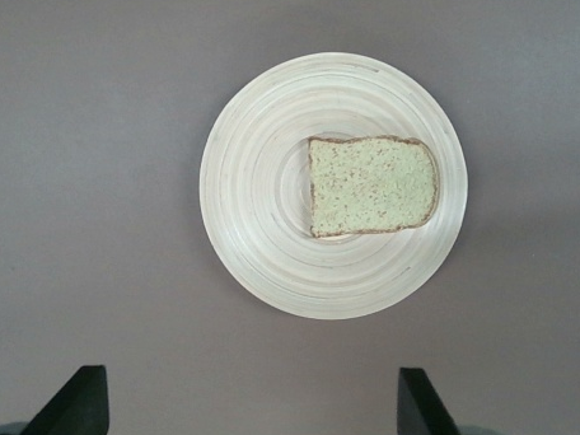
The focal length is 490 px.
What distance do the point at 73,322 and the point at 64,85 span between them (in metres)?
0.30

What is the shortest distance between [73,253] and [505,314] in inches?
21.51

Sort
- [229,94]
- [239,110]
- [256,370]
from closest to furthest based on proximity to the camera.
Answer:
[239,110] → [229,94] → [256,370]

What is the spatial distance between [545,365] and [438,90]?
14.48 inches

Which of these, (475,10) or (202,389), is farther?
(202,389)

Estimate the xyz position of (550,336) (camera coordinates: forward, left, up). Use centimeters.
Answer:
(61.6, -32.4, -14.8)

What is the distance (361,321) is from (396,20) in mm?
366

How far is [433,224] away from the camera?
0.56m

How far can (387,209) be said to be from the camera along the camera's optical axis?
0.57 metres

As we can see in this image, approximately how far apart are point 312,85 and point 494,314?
0.36 meters

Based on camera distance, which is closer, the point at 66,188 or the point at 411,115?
the point at 411,115

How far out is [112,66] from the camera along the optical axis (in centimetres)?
58.5

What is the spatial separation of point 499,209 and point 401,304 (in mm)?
167

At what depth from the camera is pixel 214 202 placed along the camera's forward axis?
573 mm

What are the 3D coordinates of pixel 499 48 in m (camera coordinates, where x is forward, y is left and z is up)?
(0.573, -0.244, 0.197)

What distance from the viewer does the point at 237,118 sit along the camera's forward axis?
55.8 cm

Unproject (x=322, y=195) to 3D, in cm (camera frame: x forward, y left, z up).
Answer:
(57.5, -3.8, 2.6)

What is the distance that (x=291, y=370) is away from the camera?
632mm

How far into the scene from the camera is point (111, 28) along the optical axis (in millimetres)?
579

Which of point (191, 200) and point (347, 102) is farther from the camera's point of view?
point (191, 200)

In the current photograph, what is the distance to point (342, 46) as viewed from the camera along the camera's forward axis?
58.0cm

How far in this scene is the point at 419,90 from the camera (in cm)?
54.2

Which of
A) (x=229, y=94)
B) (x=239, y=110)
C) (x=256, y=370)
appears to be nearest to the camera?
(x=239, y=110)
